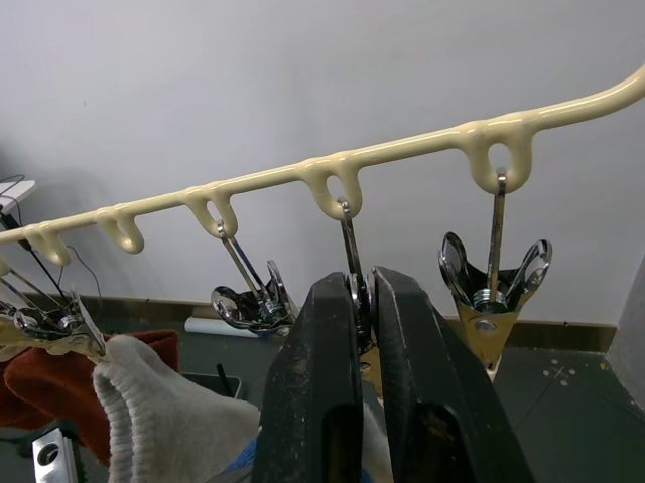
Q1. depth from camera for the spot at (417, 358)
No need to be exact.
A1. It's 7 centimetres away.

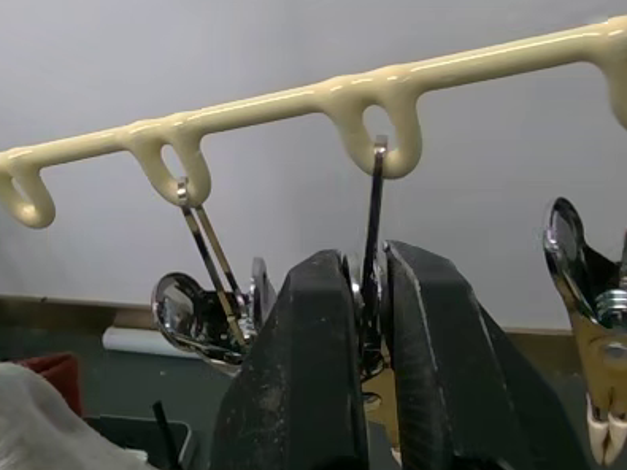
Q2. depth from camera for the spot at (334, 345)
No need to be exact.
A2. It's 7 centimetres away.

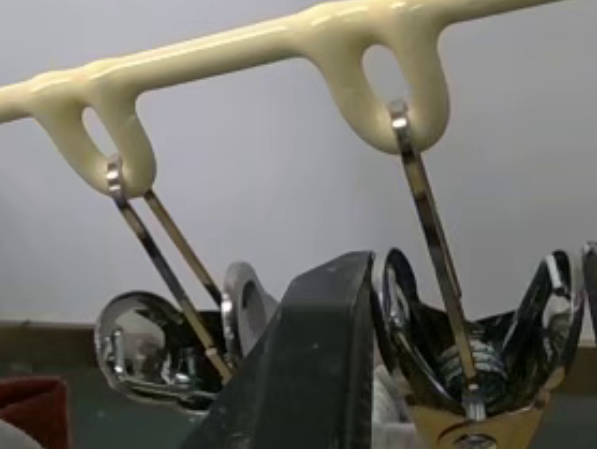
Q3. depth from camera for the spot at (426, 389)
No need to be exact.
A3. It's 12 centimetres away.

